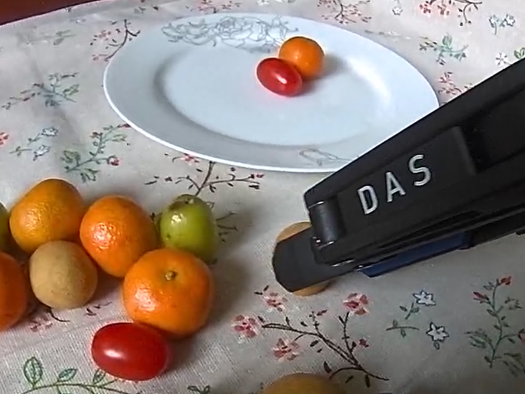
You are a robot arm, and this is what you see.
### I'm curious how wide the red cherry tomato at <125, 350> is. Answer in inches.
1.0 inches

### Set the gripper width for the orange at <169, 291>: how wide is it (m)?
0.032 meters

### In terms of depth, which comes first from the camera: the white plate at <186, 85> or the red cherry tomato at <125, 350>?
the red cherry tomato

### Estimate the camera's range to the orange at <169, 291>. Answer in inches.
7.1 inches

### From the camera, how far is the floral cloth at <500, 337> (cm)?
20.5 centimeters

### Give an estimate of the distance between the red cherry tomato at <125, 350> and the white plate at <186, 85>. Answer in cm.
19.8 centimeters

